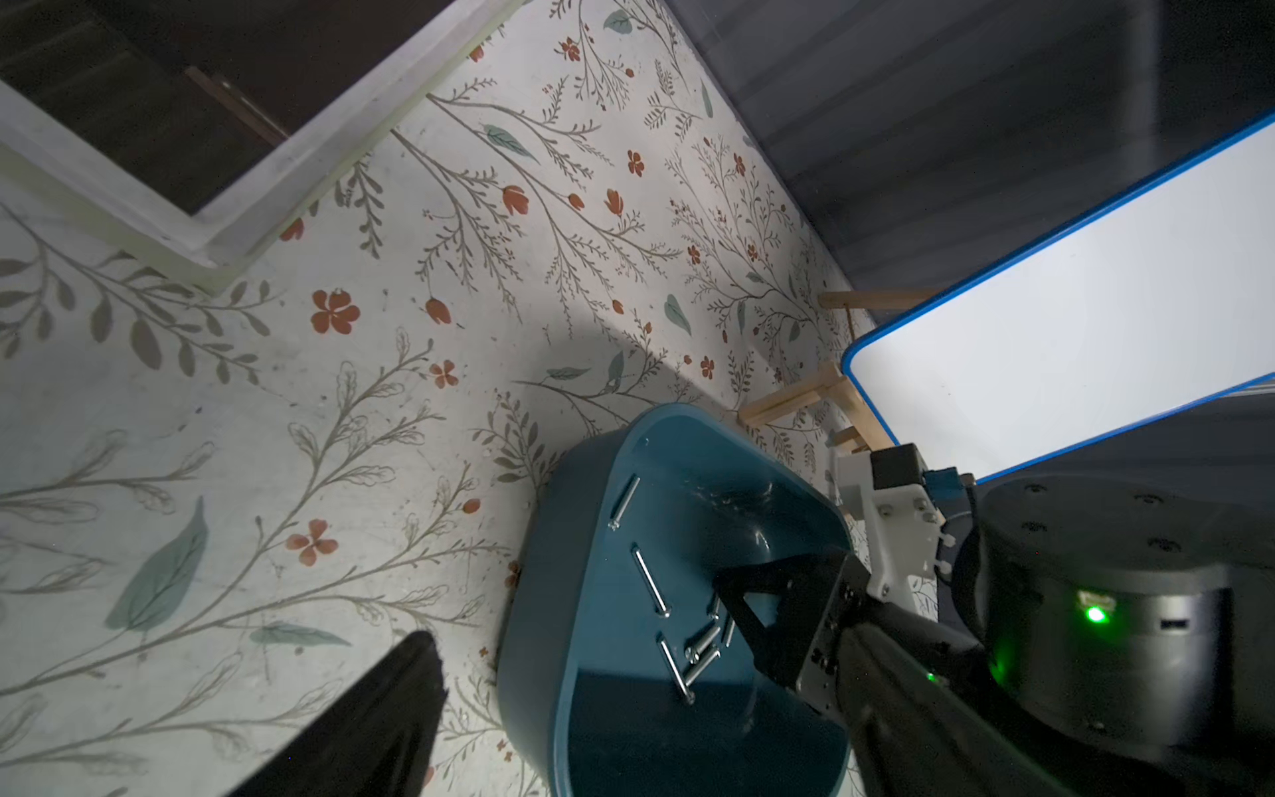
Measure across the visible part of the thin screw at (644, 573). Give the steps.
Real size ≈ 4.5 cm
Opposite edges: (632, 547), (666, 617)
Size in the image = sqrt((666 - 632)^2 + (617 - 547)^2) = 78 px
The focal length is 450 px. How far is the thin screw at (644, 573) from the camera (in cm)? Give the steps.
Distance = focal length * real size / size in the image = 450 * 4.5 / 78 = 26.0 cm
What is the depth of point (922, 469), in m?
0.25
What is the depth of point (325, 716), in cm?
7.1
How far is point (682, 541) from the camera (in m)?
0.28
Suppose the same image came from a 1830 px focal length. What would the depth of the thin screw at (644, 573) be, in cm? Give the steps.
Distance = focal length * real size / size in the image = 1830 * 4.5 / 78 = 105.6 cm
